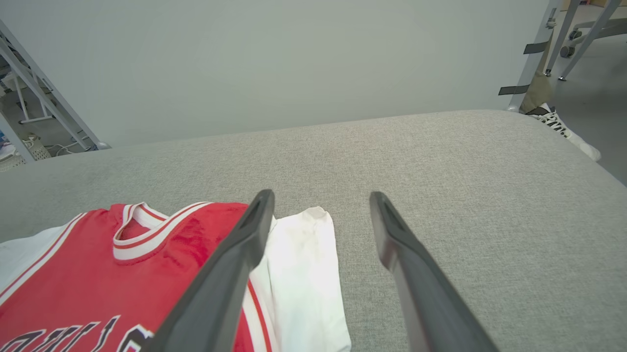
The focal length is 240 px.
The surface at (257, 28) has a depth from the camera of 495 mm.
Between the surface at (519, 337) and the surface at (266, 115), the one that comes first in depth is the surface at (519, 337).
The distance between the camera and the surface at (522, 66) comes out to 516 mm.
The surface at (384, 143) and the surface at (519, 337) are 238 mm apart.
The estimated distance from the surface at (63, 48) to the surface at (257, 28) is 487 mm.
